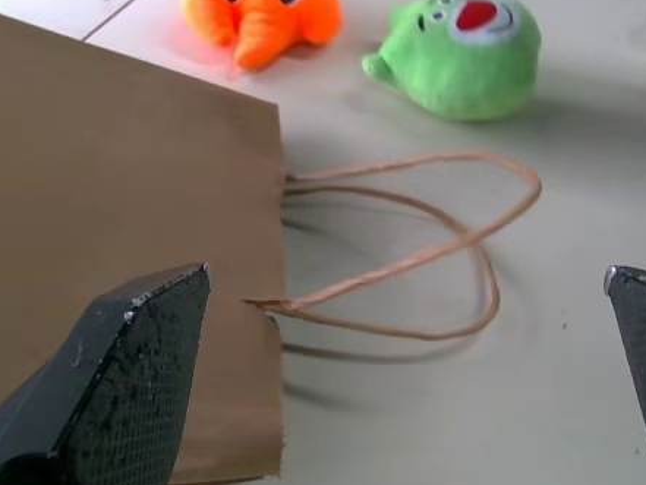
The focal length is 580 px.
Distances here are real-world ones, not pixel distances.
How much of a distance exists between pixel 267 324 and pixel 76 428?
0.131 m

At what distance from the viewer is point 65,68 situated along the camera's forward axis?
24.5 cm

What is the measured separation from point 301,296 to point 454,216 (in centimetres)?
8.3

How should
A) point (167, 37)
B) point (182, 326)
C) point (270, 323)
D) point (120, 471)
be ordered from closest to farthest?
1. point (120, 471)
2. point (182, 326)
3. point (270, 323)
4. point (167, 37)

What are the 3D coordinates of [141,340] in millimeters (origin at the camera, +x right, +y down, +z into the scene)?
(-23, 12, 74)

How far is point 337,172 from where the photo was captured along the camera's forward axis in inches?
10.91

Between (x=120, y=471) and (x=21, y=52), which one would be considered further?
(x=21, y=52)

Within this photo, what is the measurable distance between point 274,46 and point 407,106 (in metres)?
0.085

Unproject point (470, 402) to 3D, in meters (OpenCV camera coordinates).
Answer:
(0.050, 0.055, 0.194)

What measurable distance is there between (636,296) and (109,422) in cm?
7.7

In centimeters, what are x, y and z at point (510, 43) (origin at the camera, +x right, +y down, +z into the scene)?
(9.4, -10.0, 28.7)

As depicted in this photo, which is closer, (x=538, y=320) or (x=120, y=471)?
(x=120, y=471)

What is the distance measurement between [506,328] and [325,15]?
0.220 meters

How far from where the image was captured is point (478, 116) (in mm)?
297

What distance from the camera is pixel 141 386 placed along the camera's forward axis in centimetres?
7.3

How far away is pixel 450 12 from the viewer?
0.975 feet

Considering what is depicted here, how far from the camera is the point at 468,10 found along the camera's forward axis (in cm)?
29.6

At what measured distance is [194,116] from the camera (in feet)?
0.845

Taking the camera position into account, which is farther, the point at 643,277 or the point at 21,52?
the point at 21,52

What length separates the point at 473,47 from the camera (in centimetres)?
28.5

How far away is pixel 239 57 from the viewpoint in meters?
0.327

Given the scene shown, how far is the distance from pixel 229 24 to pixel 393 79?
0.103m

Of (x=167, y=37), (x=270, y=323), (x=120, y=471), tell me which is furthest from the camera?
(x=167, y=37)
